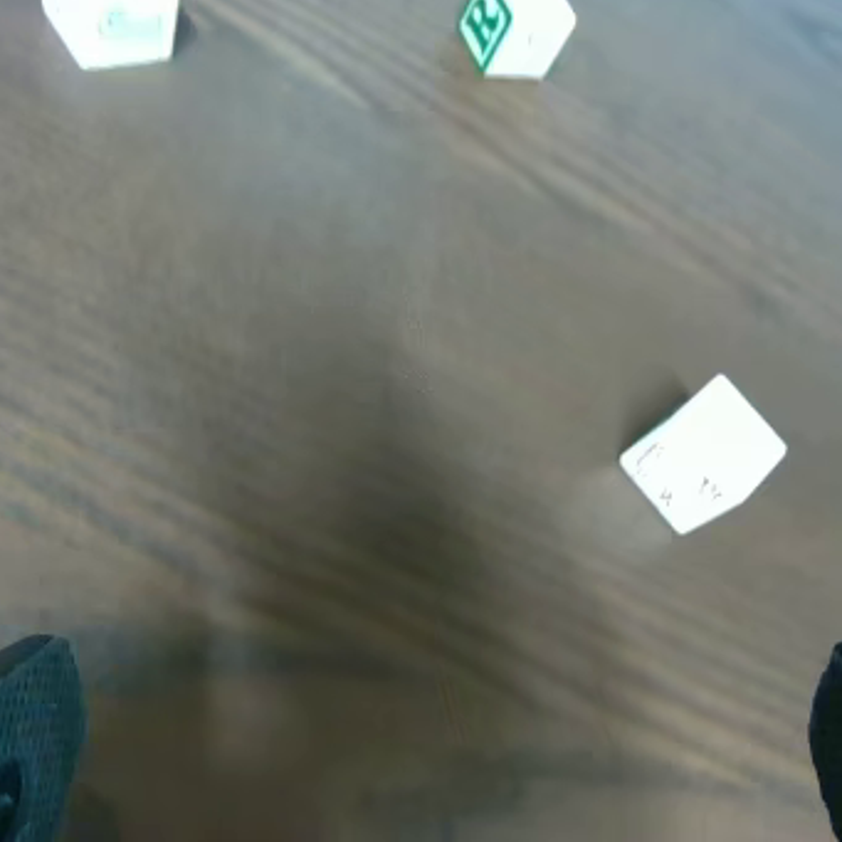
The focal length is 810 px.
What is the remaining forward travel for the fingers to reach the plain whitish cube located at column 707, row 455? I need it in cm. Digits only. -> 12.9
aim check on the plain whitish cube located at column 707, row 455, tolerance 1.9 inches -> No
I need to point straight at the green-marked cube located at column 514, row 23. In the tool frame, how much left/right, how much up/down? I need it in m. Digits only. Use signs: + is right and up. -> (0.028, 0.067)
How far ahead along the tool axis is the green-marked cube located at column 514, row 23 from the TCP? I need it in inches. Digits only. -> 10.3
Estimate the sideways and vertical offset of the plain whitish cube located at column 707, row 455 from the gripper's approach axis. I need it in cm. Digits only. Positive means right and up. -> (7.7, -4.4)
